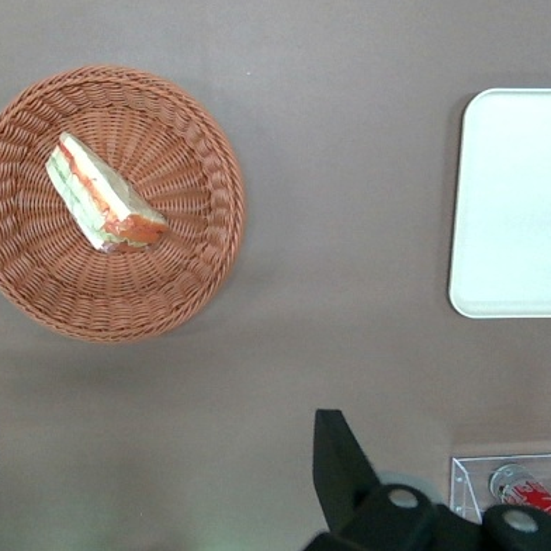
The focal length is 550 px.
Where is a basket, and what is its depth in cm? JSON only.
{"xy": [14, 210], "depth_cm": 61.6}
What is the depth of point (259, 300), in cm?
65.1
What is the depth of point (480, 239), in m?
0.635
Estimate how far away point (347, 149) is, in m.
0.621
